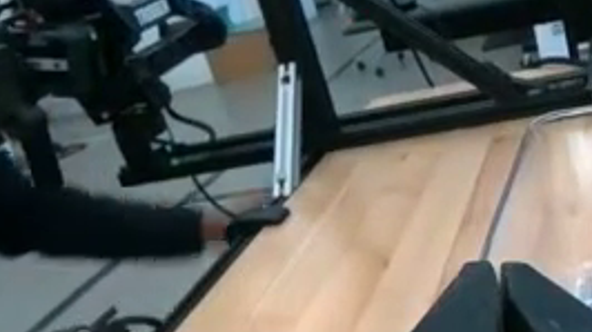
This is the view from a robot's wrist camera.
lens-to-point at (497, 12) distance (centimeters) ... 117.5
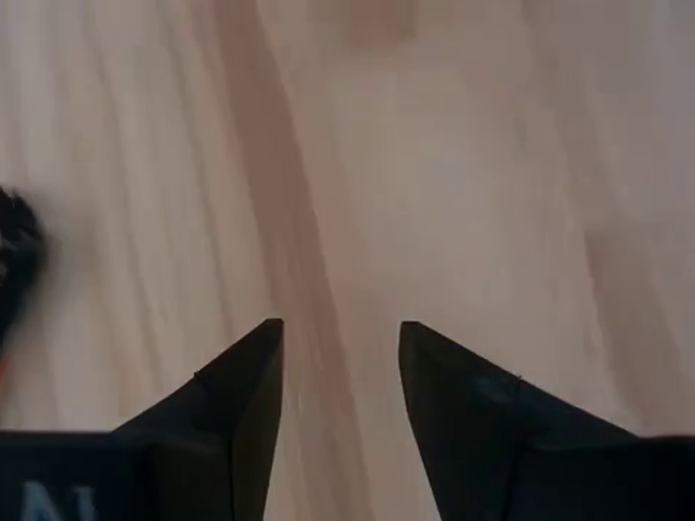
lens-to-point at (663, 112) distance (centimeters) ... 20.9
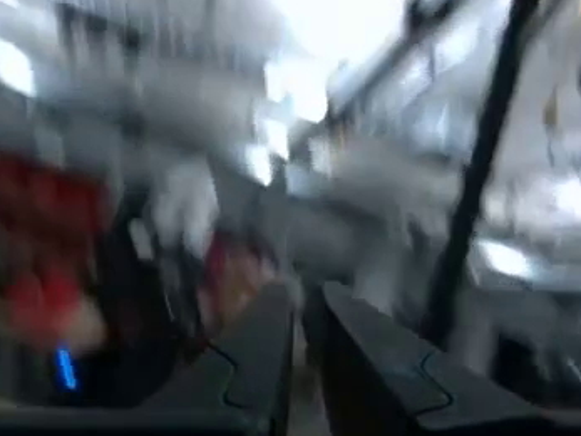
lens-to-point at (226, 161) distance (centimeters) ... 423.1
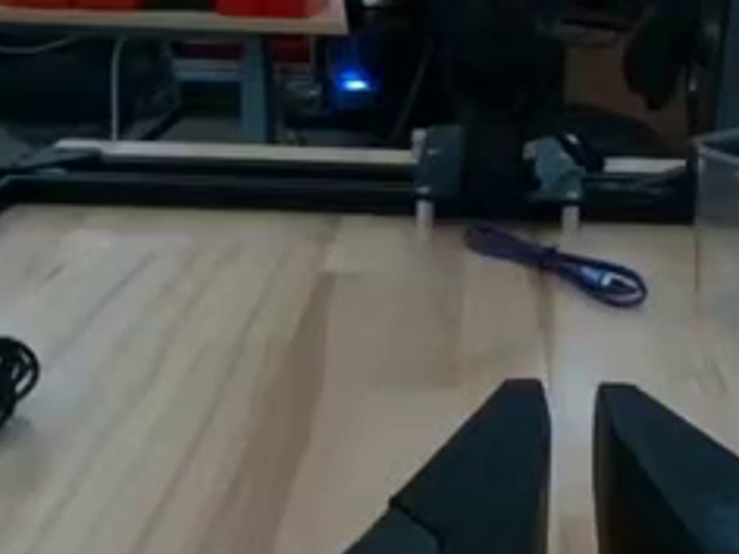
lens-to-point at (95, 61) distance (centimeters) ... 278.1
